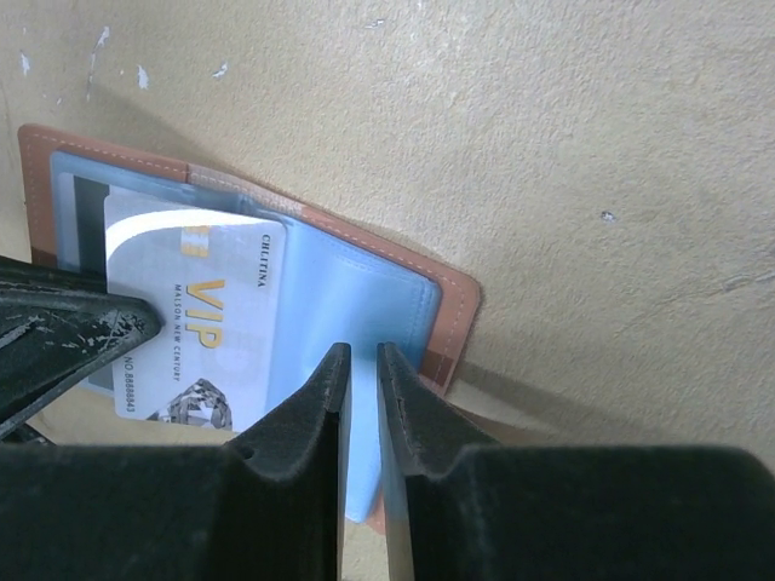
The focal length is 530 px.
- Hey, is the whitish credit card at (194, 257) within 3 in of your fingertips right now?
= yes
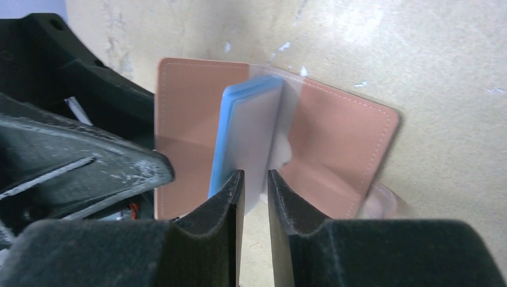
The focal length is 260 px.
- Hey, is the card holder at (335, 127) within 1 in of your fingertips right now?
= no
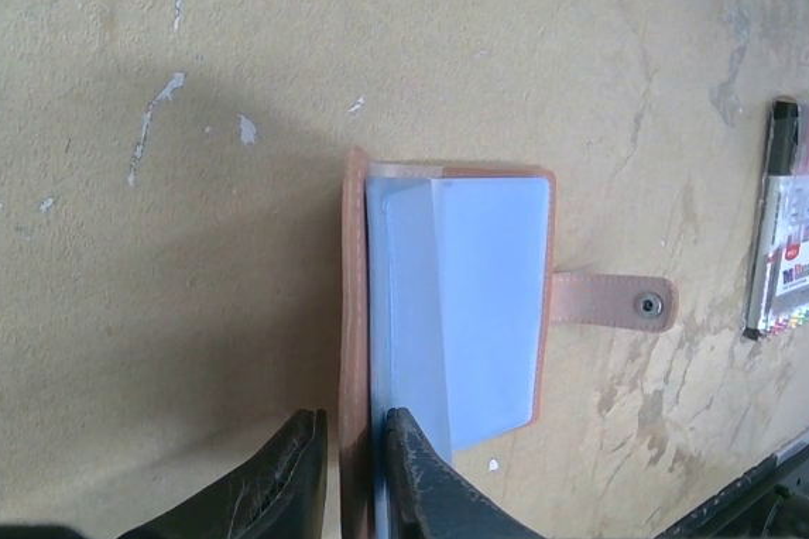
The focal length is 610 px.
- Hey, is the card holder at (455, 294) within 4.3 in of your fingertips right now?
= yes
